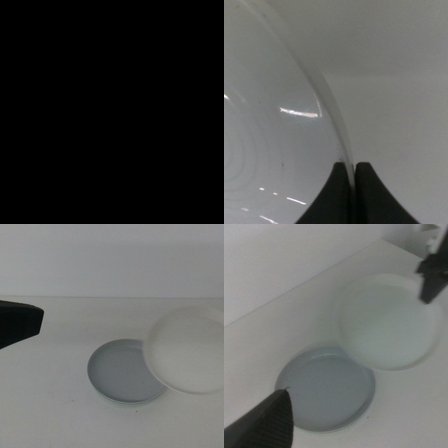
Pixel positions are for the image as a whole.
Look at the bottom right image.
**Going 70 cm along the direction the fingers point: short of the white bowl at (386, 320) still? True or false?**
false

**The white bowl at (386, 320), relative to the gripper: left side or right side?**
Right, I think.

